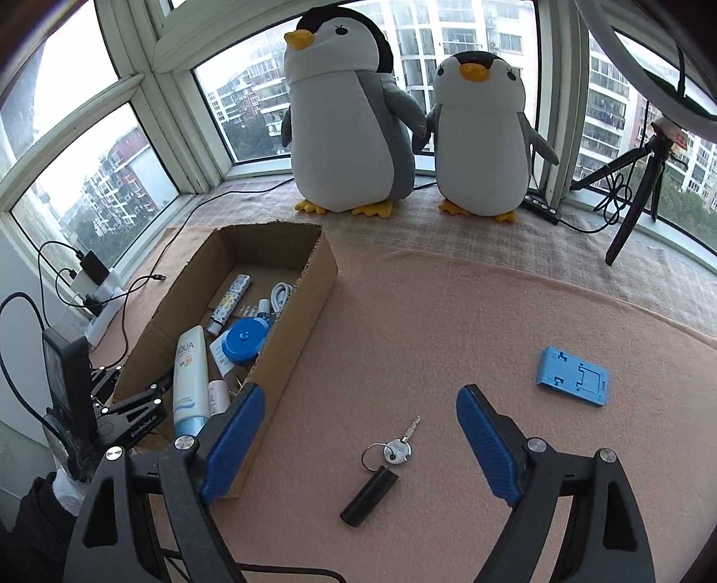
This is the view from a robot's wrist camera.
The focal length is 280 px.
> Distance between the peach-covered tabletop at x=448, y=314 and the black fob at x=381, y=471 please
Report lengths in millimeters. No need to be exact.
152 mm.
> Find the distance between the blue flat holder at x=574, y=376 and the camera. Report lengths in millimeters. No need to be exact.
183 mm.
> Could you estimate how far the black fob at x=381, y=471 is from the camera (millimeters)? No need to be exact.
174 mm.
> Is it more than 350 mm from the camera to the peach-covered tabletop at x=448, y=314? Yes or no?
No.
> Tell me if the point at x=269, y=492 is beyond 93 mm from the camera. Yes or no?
Yes.
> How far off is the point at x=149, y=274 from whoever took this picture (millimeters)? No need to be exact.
415 mm.
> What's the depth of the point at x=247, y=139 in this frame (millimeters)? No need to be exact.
495 mm.
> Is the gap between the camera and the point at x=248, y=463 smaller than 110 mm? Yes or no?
No.
